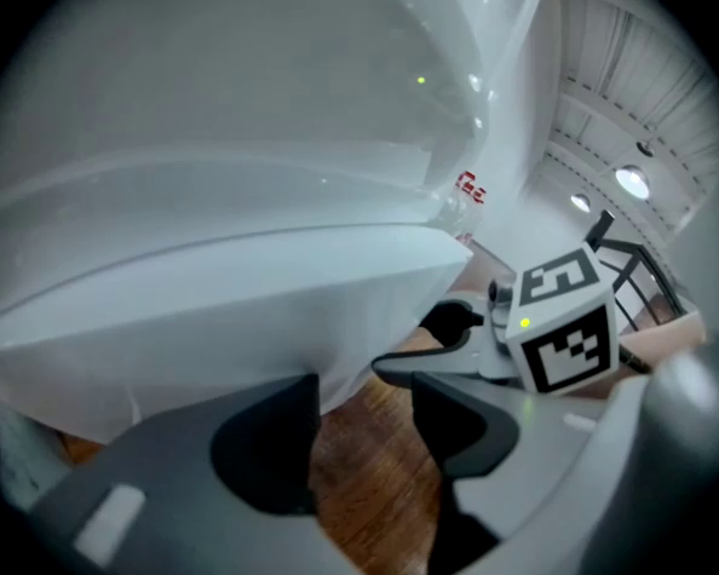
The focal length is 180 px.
Of the spot at (x=453, y=205) and the spot at (x=473, y=305), the one with the larger depth is the spot at (x=453, y=205).
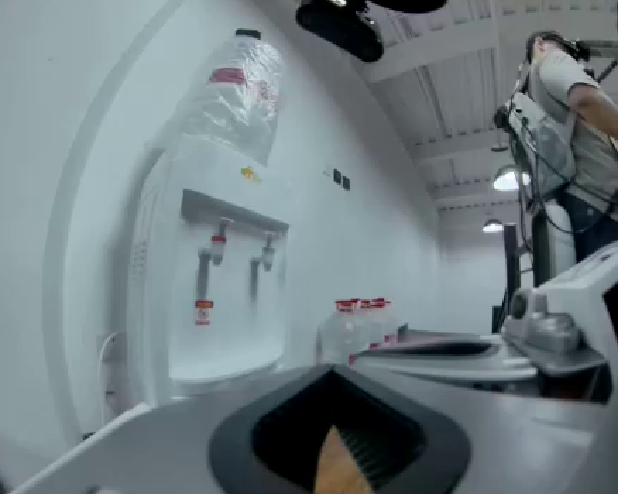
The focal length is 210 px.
Of the dispenser near (x=217, y=256) and the spot at (x=239, y=302), the one with the larger depth is the spot at (x=239, y=302).
